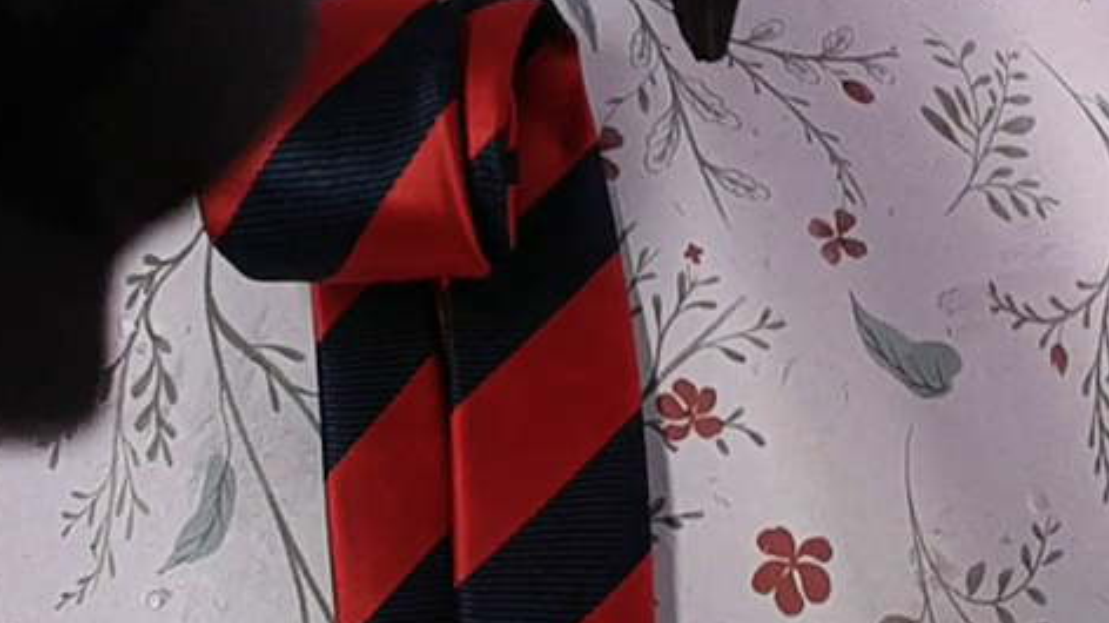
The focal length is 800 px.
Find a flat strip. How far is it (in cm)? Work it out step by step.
Location: (511, 563)
Endpoints: (324, 491), (641, 424)
Span in pixels = sqrt((641 - 324)^2 + (491 - 424)^2) = 324 px
Real span ≈ 5.9 cm
Distance = focal length * real span / span in pixels = 800 * 5.9 / 324 = 14.6 cm
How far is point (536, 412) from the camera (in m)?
0.143
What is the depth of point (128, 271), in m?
0.165
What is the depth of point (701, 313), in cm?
15.4
